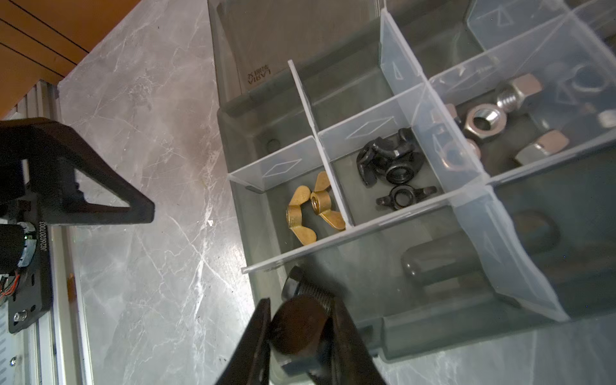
Input: Is the distance from the camera to the spot at 358,285 greater than the distance to the spot at 178,195? Answer yes or no.
Output: no
Input: how far away is the spot at 227,60 from the camera in this shot
Use cm.
Output: 25.2 centimetres
Input: What's the distance to the spot at 97,280 from the camera position? Use cm.
Output: 26.2 centimetres
